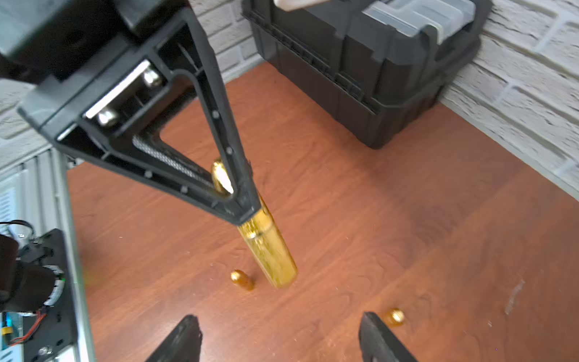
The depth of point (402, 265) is 35.4 centimetres.
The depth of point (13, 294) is 31.0 centimetres.
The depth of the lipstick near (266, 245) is 13.0 centimetres.
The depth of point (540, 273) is 33.4 centimetres.
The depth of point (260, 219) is 12.6 centimetres.
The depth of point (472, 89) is 46.4 centimetres.
